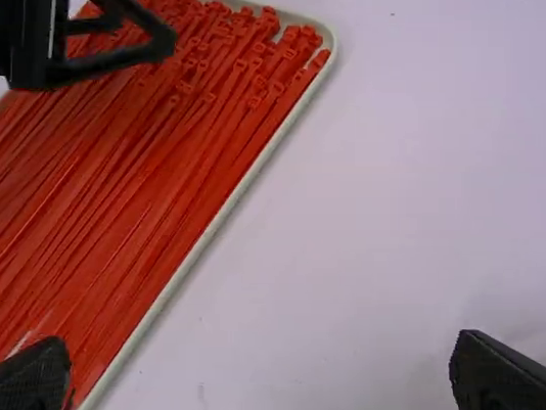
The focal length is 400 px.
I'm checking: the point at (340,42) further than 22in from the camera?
No.

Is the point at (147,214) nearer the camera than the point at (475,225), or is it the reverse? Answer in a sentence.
The nearer to the camera, of the point at (147,214) and the point at (475,225), is the point at (475,225).

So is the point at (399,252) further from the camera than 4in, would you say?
Yes.

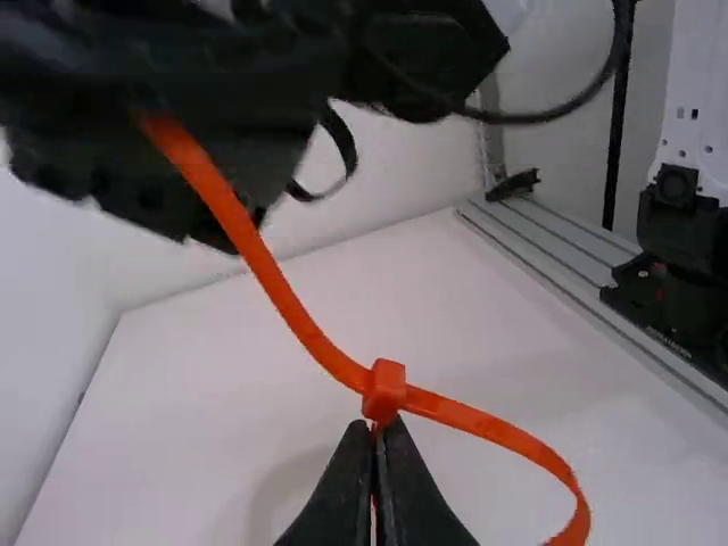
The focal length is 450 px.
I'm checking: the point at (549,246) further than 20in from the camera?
Yes.

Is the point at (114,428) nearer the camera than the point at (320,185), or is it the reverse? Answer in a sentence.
The nearer to the camera, of the point at (114,428) and the point at (320,185), is the point at (114,428).

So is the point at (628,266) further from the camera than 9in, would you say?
Yes.

